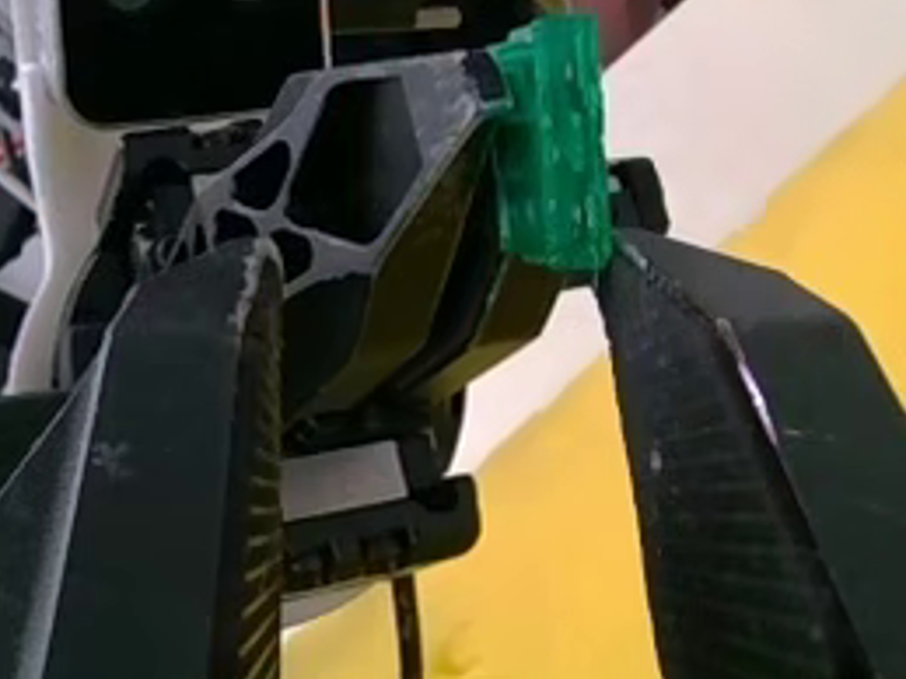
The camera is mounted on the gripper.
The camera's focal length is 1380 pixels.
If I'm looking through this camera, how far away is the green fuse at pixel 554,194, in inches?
3.9 in
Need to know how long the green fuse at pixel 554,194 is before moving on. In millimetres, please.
19 mm
